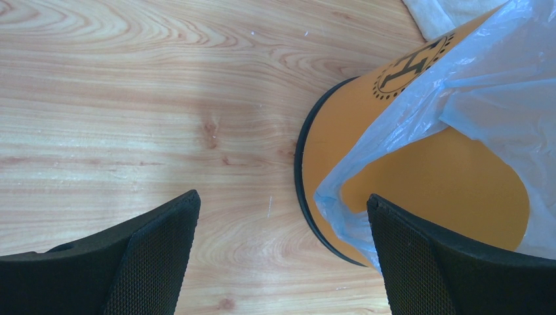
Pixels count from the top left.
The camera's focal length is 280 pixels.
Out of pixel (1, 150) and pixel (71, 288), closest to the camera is pixel (71, 288).
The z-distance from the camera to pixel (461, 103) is 14.2 cm.
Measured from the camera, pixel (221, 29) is 28.9 cm away.
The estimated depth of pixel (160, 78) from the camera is 26.6 cm.
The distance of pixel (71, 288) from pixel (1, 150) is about 24.2 cm.
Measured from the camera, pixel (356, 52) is 34.7 cm away.
